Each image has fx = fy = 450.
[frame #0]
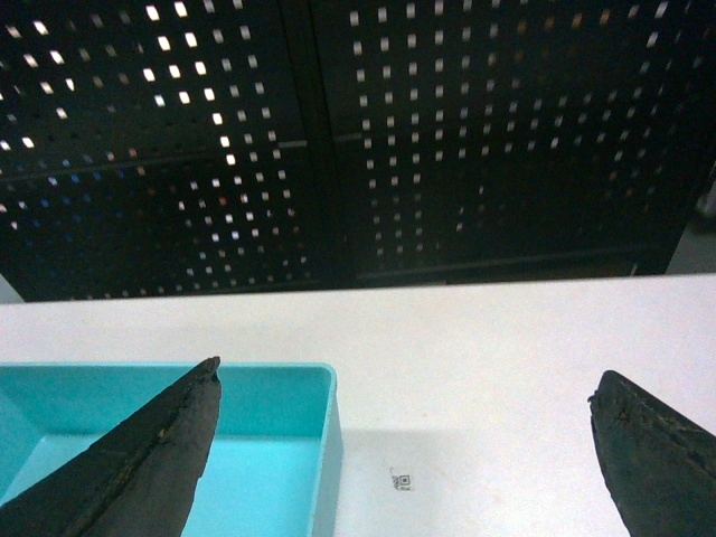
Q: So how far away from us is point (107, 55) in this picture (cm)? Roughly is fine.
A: 62 cm
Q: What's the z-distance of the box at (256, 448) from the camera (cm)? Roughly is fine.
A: 40 cm
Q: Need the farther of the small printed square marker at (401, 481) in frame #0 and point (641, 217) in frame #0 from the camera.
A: point (641, 217) in frame #0
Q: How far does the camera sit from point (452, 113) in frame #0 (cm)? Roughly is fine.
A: 68 cm
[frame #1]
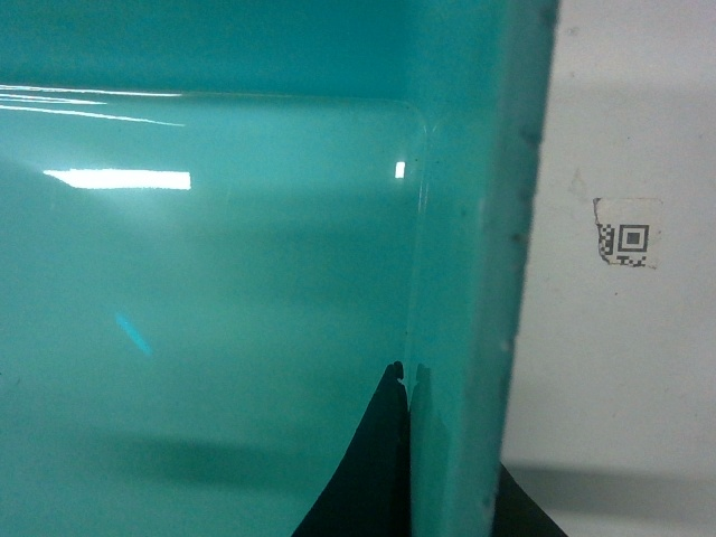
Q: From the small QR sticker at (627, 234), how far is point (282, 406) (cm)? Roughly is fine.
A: 11 cm
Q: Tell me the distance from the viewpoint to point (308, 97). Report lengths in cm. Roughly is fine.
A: 13 cm
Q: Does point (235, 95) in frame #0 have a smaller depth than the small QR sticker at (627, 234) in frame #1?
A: nope
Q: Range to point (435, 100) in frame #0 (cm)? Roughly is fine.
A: 67 cm
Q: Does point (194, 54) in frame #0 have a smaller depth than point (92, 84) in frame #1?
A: nope
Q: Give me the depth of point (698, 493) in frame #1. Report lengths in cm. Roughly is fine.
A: 13 cm
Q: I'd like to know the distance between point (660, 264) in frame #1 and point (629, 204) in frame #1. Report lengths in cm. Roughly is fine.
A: 2 cm
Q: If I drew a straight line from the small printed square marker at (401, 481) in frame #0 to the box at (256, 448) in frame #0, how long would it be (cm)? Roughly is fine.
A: 13 cm
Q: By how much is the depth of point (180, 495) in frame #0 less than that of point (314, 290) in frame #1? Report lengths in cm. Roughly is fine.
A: 5 cm
